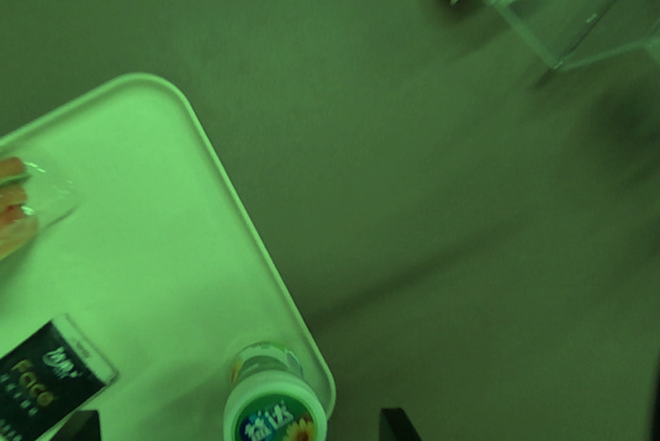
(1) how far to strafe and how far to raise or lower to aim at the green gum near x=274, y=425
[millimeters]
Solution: Right 9 mm / down 33 mm
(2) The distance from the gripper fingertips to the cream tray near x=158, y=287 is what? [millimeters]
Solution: Approximately 177 mm
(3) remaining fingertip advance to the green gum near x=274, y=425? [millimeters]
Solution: Approximately 56 mm
